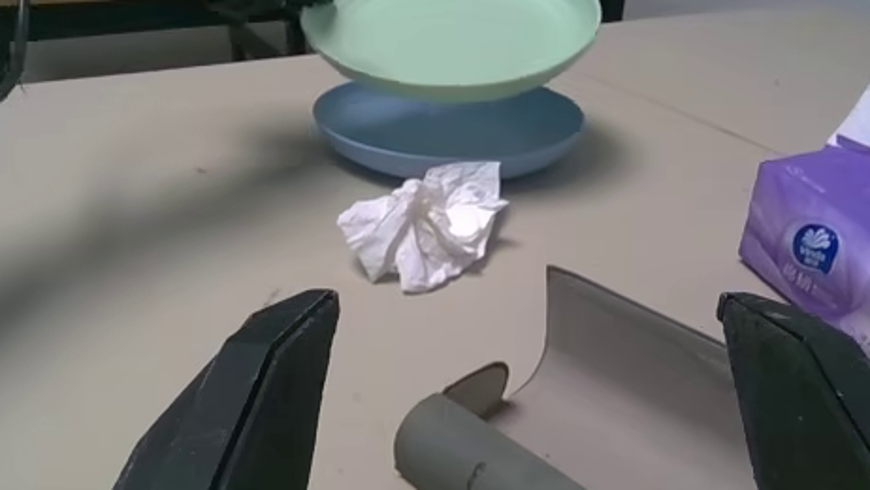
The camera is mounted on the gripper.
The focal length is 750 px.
The white tissue near [428, 232] sits 37.4 cm from the camera.
The white tissue near [428, 232] is approximately 5.4 cm in width.
The pale blue plate near [394, 134] has a depth from the camera of 53.6 cm.
